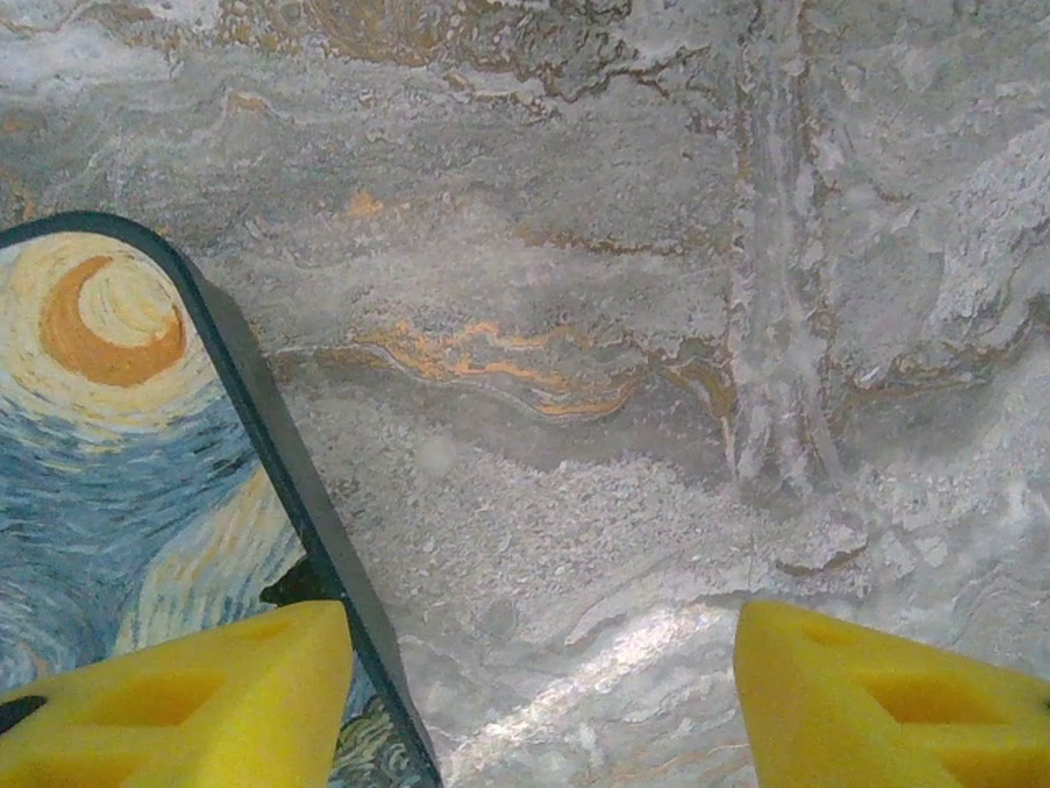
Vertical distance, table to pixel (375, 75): 0.000 meters
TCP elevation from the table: 0.102 meters
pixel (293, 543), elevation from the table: 0.072 meters
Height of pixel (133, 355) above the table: 0.075 meters
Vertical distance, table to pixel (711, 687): 0.000 meters
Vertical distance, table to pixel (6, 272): 0.076 meters
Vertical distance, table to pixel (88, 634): 0.075 meters
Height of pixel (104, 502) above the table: 0.076 meters
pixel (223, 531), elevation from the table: 0.074 meters
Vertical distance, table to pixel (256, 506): 0.073 meters
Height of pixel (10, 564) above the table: 0.075 meters
